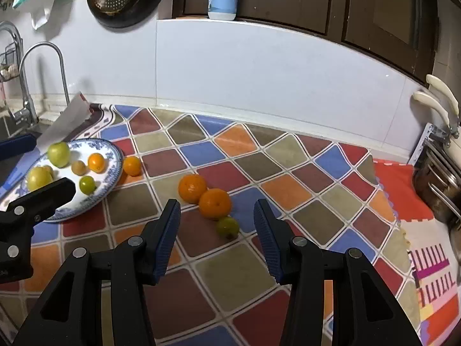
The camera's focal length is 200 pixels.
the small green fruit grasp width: 30 millimeters
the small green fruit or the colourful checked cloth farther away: the colourful checked cloth
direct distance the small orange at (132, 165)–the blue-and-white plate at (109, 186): 52 millimeters
